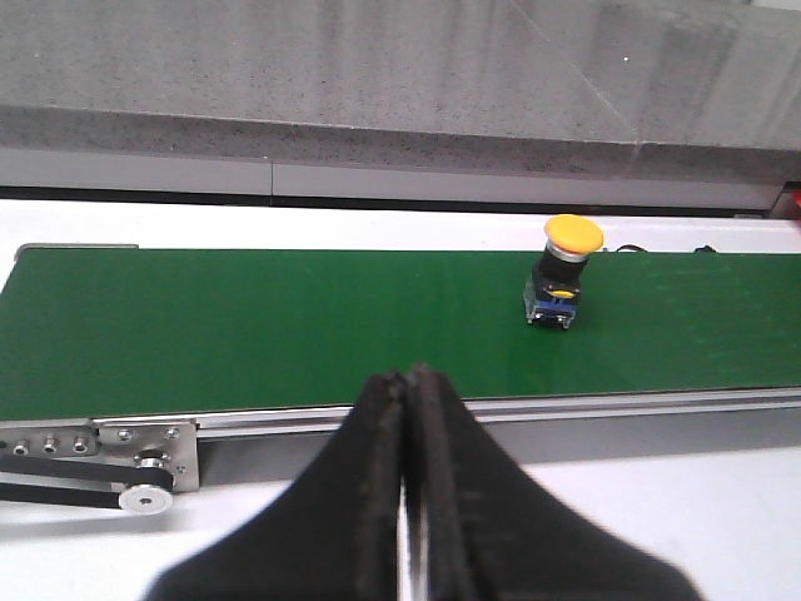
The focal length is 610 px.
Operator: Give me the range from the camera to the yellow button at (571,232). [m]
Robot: It's about 0.395 m away.
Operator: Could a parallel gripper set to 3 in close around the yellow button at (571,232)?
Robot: yes
